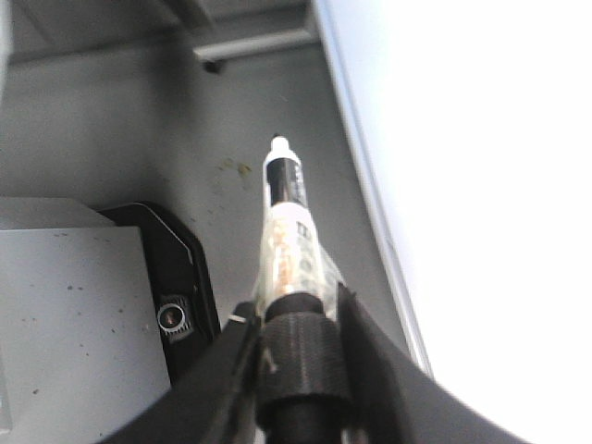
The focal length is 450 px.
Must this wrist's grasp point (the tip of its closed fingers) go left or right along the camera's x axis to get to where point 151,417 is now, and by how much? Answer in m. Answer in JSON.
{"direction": "left", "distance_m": 0.023}

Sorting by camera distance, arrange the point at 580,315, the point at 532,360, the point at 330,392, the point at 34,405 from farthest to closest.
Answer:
the point at 34,405 → the point at 532,360 → the point at 580,315 → the point at 330,392

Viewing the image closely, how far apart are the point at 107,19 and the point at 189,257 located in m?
0.56

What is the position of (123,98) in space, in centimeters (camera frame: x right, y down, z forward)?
(-41.6, -27.7, 112.4)

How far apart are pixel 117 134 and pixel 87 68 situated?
19.0 cm

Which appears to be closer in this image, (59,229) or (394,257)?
(394,257)

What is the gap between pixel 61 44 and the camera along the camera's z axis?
3.519 ft

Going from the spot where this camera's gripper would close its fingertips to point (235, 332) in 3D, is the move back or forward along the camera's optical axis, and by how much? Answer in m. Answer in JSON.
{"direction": "back", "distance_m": 0.022}

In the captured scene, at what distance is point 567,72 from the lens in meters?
0.28

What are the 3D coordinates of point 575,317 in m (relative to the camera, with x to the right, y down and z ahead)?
(0.178, 0.067, 0.289)

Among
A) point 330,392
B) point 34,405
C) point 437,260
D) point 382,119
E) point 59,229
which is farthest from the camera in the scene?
point 59,229

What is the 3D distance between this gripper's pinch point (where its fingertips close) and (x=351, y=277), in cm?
97.0

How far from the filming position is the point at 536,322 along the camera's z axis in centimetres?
31.1

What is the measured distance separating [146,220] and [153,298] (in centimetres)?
17.7

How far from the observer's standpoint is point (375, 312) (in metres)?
1.06

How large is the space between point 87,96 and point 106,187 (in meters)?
0.24

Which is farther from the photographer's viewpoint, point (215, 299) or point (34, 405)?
point (215, 299)

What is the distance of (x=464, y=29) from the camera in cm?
33.6

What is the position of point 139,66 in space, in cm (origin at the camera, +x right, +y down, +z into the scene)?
(-38.4, -36.2, 114.5)

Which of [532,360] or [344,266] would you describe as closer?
[532,360]

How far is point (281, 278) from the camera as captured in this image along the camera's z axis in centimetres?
11.3

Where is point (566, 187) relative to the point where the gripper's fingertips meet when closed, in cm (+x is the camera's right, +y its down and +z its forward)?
(16.7, -4.7, 17.0)

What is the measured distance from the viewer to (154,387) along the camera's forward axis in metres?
0.76

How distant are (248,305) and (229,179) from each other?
39.56 inches

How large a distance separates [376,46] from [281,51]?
82.3cm

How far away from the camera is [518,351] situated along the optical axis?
0.32m

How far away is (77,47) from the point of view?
1102 millimetres
